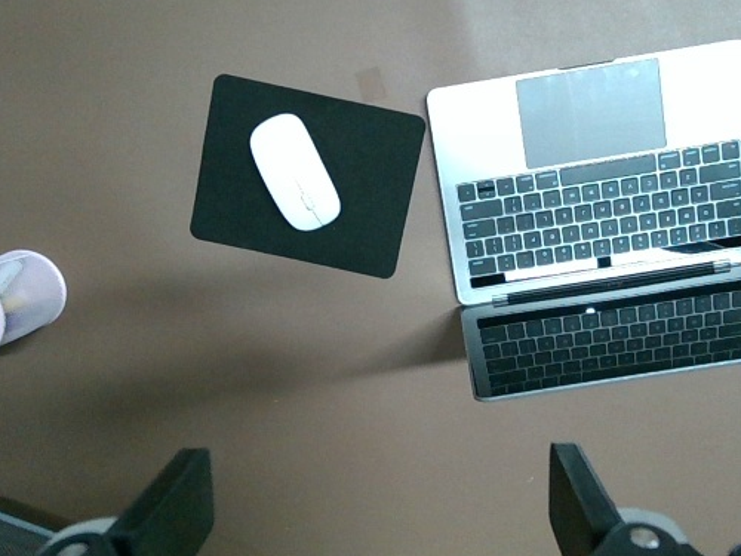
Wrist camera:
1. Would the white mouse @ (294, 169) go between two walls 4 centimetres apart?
Nope.
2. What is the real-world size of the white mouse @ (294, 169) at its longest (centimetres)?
11.2 centimetres.
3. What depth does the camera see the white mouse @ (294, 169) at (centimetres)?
53.3 centimetres.
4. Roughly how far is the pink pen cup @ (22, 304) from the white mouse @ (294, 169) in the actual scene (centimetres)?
28.1 centimetres.
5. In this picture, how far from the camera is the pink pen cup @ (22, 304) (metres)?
0.527 metres.
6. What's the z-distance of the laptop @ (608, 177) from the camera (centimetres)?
54.7 centimetres.
